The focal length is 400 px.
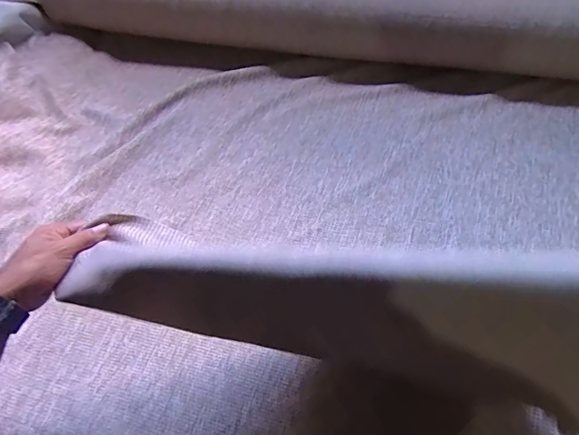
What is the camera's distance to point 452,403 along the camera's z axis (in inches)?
21.22

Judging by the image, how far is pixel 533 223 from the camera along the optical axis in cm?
71.6

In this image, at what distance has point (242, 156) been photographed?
937mm

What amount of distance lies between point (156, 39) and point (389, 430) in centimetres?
110.4

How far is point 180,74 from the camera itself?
3.714 feet

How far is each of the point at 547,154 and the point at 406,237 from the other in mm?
367

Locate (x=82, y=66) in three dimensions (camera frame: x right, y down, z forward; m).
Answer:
(-0.566, -0.418, 1.185)

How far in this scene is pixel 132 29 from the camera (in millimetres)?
1210

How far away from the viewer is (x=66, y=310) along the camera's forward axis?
2.497 ft

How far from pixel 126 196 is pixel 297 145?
1.272 ft

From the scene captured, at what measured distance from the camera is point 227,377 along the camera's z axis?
0.656 m

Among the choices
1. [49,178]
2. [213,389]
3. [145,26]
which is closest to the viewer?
[213,389]

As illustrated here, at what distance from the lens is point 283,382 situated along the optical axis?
636 mm

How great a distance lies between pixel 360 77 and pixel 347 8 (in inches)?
6.50

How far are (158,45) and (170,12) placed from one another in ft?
0.307

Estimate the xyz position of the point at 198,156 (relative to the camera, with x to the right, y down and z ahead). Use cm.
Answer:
(-20.4, -14.0, 94.8)

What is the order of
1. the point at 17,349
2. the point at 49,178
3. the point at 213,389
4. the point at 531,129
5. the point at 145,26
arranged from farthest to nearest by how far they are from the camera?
the point at 145,26, the point at 49,178, the point at 531,129, the point at 17,349, the point at 213,389

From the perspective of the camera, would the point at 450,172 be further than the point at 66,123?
No

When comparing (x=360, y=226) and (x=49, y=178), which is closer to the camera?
(x=360, y=226)

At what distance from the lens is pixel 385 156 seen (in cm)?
86.9

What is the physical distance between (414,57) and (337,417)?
803 millimetres

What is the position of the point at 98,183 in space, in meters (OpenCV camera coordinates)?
(-0.406, -0.073, 0.916)
